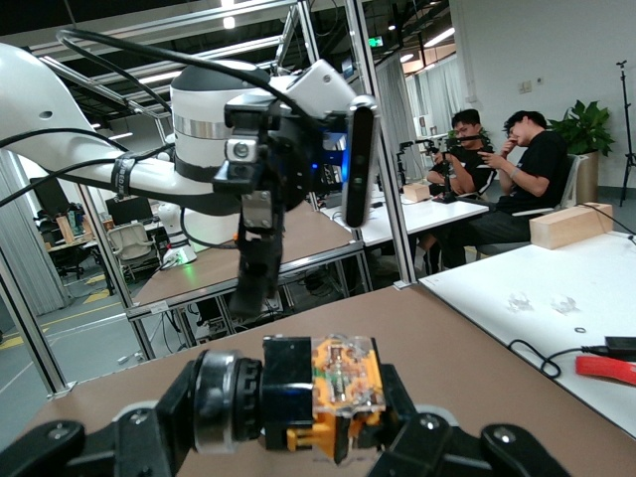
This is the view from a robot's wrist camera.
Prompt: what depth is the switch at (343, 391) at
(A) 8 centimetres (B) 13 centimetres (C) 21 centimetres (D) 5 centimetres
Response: B

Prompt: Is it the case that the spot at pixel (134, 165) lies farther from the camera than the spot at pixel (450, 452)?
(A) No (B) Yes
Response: B

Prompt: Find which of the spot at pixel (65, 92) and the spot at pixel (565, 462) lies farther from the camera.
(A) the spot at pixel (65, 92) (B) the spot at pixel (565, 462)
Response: B

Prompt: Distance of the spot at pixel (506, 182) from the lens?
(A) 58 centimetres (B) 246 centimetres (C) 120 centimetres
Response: B

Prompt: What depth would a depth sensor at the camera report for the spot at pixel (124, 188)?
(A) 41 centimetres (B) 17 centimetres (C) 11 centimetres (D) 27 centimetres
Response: A

